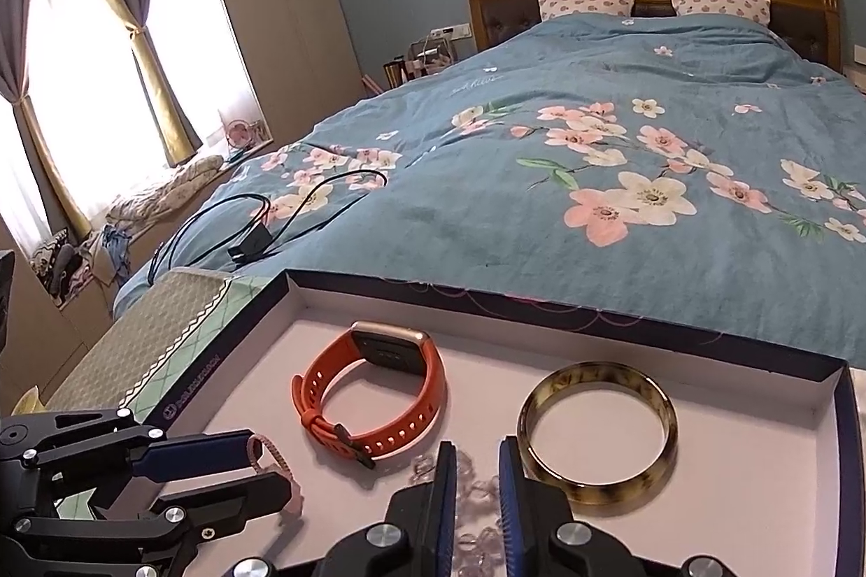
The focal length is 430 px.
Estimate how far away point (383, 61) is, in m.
2.23
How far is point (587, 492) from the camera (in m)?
0.14
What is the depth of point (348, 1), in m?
1.96
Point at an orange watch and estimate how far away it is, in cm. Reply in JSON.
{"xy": [400, 348], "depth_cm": 18.7}
